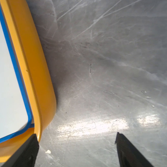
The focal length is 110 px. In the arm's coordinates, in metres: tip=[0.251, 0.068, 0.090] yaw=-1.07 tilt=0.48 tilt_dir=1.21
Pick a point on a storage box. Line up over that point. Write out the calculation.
Storage box: at (37, 78)
Where the gripper would land: (94, 107)
Gap right in the image ≈ -0.065 m
Gap up in the image ≈ 0.046 m
Image right, in the arm's axes = (cos(yaw), sin(yaw)) = (cos(-1.07), sin(-1.07)) = (0.480, -0.877)
Image up, in the arm's axes = (-sin(yaw), cos(yaw)) = (0.877, 0.480)
Move = gap right × image right + gap up × image up = -0.065 × (0.480, -0.877) + 0.046 × (0.877, 0.480) = (0.009, 0.079) m
New position = tip + move = (0.251, 0.068) + (0.009, 0.079) = (0.260, 0.147) m
Length of the move = √(0.009² + 0.079²) = 0.080 m
Lined up to begin with (within 0.02 m)? 0.080 ≥ 0.02, so no
